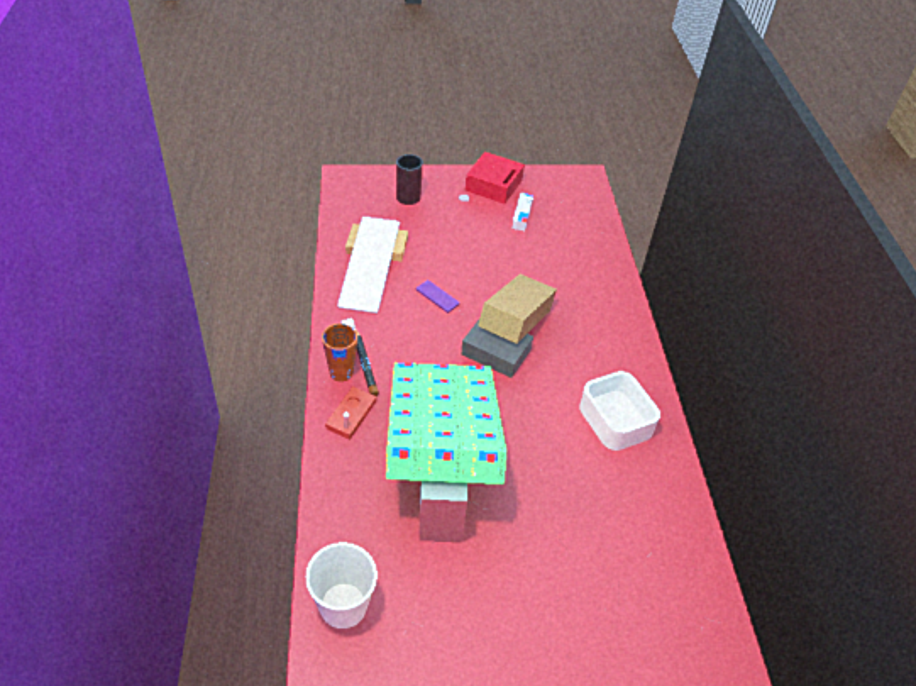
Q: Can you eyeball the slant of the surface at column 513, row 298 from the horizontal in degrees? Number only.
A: 19
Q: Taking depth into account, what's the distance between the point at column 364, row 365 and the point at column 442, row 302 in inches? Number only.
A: 7.5
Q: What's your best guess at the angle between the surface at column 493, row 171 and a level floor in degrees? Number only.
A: 0
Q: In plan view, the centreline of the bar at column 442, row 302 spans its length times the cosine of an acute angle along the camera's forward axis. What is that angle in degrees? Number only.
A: 51
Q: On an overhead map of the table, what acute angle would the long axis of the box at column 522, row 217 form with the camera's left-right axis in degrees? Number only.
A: 77
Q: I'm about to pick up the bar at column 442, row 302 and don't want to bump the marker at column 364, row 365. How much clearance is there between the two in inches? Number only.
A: 5.4
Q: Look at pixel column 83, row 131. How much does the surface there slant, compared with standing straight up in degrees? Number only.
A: 0
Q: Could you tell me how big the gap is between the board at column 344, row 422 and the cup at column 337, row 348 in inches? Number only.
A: 0.8
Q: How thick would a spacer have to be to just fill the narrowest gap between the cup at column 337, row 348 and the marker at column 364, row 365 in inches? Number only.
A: 0.5
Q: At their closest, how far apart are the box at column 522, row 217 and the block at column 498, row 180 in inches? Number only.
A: 0.8
